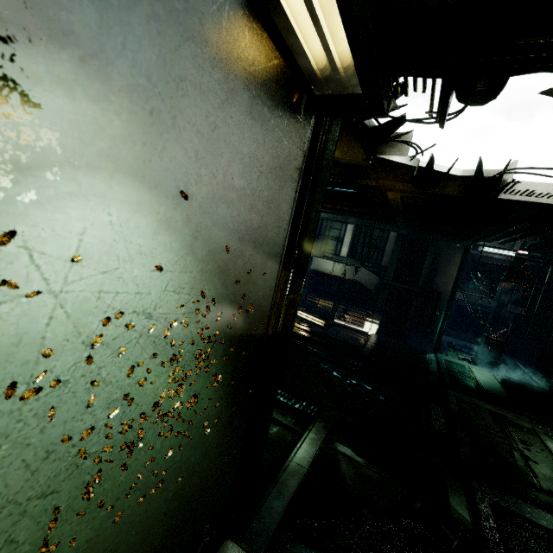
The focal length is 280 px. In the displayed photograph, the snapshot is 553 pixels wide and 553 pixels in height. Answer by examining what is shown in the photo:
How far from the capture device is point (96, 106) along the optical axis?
25.3 inches

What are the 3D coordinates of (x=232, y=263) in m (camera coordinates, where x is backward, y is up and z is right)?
(-1.27, 0.06, -0.20)

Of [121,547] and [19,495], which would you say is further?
[121,547]

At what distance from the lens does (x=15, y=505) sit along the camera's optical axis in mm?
711

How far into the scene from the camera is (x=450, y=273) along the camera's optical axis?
1057 cm

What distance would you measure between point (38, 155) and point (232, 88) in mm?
695

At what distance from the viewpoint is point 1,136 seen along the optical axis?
52cm

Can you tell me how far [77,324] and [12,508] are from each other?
489 mm

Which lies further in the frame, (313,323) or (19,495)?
(313,323)

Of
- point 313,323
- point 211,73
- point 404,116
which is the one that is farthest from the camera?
point 313,323

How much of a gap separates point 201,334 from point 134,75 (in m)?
0.80

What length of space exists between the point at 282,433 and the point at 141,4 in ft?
16.7

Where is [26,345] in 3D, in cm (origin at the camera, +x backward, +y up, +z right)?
(-64, -16, -58)

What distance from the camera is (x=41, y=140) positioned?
0.57 meters

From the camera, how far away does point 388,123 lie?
10.8ft

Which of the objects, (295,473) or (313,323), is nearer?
(295,473)

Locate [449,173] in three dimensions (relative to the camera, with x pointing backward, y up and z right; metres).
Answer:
(-4.00, 1.50, 2.51)

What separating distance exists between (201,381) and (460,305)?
50.4 feet

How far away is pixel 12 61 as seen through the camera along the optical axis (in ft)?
1.67

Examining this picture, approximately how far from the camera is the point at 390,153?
3.62 metres

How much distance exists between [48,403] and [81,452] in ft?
0.50

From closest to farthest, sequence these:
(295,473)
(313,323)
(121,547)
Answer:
(121,547), (295,473), (313,323)

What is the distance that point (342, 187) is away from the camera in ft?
25.2
